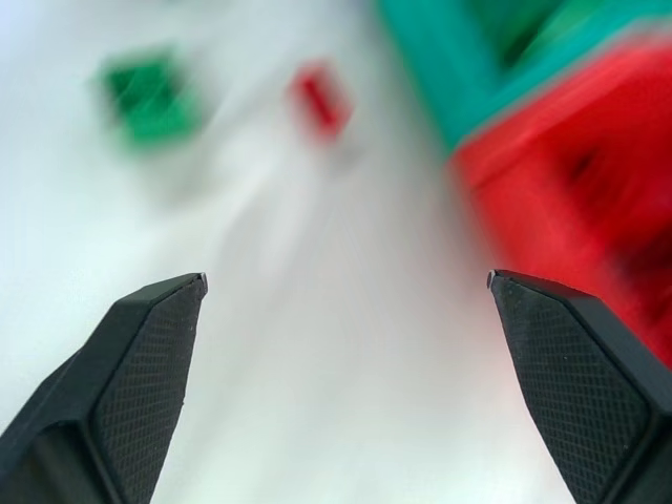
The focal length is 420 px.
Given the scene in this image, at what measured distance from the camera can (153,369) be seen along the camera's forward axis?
0.072m

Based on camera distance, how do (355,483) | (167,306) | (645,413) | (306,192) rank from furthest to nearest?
(306,192)
(355,483)
(167,306)
(645,413)

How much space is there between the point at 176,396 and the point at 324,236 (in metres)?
0.111

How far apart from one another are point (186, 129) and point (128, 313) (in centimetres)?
12.9

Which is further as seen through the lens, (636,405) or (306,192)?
(306,192)

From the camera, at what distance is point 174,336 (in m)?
0.082

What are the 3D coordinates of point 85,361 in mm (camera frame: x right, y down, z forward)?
(-37, 17, 62)

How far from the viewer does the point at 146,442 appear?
0.225 ft

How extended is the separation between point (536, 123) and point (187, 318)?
0.417 ft

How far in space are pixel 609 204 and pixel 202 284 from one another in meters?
0.159

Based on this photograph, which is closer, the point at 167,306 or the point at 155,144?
the point at 167,306

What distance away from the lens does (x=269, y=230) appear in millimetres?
183

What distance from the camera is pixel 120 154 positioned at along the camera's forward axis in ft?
0.618

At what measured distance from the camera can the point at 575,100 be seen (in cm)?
13.3

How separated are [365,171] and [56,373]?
16.0 centimetres

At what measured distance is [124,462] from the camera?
62mm

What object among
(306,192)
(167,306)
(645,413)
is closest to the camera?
(645,413)

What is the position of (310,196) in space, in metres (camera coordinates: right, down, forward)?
(-0.009, -0.025, 0.192)

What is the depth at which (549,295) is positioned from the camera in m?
0.079

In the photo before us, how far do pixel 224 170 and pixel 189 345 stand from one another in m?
0.118

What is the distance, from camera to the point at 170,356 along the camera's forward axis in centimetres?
8.0

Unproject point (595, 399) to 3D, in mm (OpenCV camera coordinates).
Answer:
(42, 24, 65)

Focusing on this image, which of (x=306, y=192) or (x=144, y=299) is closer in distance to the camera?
(x=144, y=299)
